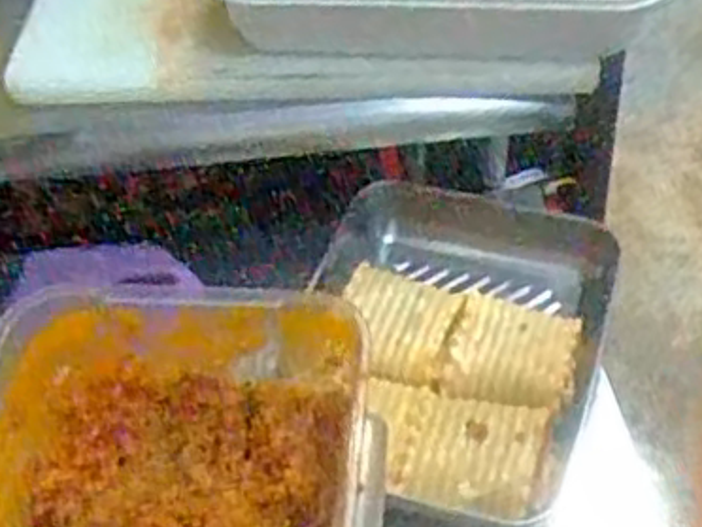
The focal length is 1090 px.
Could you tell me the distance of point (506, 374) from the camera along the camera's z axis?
25.99 inches

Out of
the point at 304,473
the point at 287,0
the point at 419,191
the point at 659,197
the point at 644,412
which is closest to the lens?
the point at 304,473

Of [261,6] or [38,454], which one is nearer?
[38,454]

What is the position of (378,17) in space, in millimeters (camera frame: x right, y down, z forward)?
(17, -148, 663)

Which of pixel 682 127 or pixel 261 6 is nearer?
pixel 261 6

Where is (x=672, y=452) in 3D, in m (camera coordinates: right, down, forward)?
(0.412, 0.242, 1.368)

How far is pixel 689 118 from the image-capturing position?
1.748m

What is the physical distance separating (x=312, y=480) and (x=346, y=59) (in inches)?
10.94

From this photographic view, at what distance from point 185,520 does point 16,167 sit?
284mm

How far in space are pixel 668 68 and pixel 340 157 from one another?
122.5 centimetres

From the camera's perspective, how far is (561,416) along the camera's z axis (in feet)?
2.108

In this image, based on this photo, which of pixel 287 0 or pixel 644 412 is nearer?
pixel 287 0

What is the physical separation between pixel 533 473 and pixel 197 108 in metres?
0.308

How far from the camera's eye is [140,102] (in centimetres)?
69.5

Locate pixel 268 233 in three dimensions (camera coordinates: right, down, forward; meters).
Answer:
(-0.056, -0.021, 0.749)

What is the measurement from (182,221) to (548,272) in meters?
0.250

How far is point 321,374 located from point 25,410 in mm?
147

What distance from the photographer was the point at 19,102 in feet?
2.304

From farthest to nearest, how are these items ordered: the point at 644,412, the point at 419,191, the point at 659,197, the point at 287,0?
the point at 659,197, the point at 644,412, the point at 419,191, the point at 287,0

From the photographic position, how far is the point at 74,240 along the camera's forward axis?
733mm

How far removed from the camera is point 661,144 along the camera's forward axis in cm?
171.9

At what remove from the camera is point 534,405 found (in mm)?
649

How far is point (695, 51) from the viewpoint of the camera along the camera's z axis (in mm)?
1829
